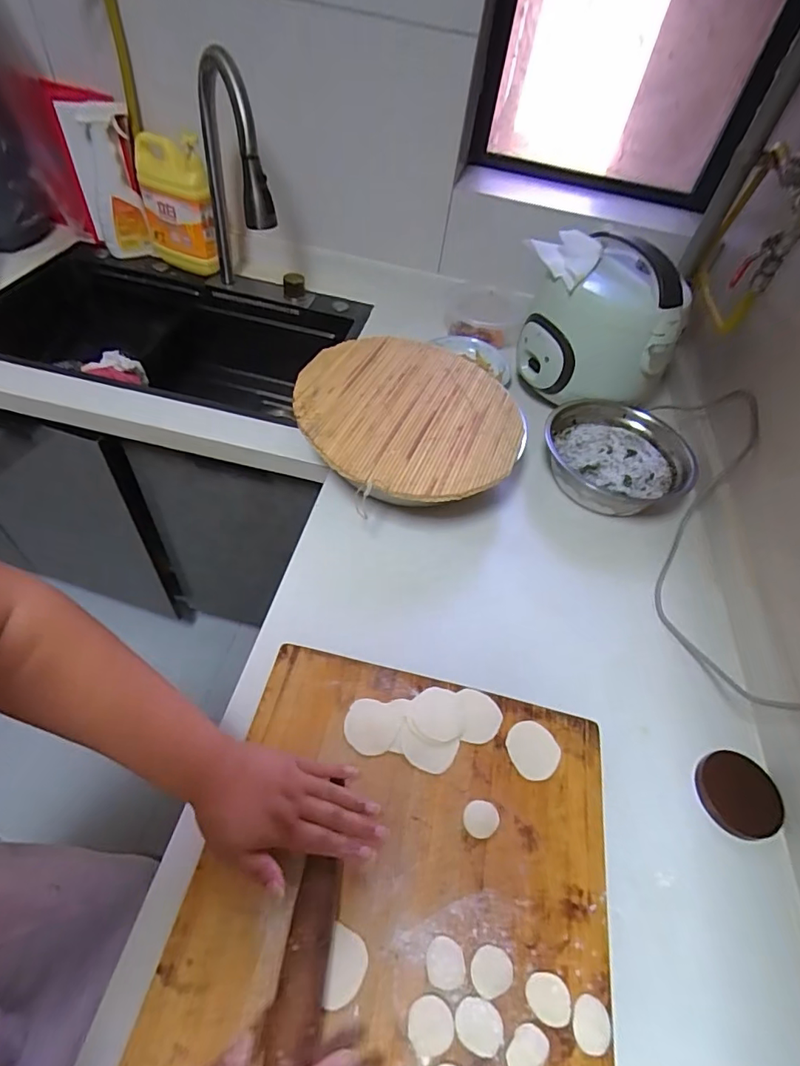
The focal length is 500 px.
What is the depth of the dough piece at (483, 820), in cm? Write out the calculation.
Opposite edges: (481, 800), (481, 840)
Real size ≈ 3.8 cm
Size in the image = 840 − 800 = 40 px
Depth = focal length × real size / size in the image = 500 × 3.8 / 40 = 47.5 cm
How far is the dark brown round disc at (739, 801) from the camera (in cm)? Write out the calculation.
Opposite edges: (739, 753), (739, 839)
Real size ≈ 9.1 cm
Size in the image = 839 − 753 = 86 px
Depth = focal length × real size / size in the image = 500 × 9.1 / 86 = 52.9 cm
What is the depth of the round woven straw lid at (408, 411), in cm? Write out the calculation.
Opposite edges: (295, 421), (523, 421)
Real size ≈ 32.8 cm
Size in the image = 523 − 295 = 228 px
Depth = focal length × real size / size in the image = 500 × 32.8 / 228 = 71.9 cm
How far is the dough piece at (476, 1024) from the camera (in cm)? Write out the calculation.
Opposite edges: (479, 997), (479, 1057)
Real size ≈ 4.5 cm
Size in the image = 1057 − 997 = 60 px
Depth = focal length × real size / size in the image = 500 × 4.5 / 60 = 37.5 cm
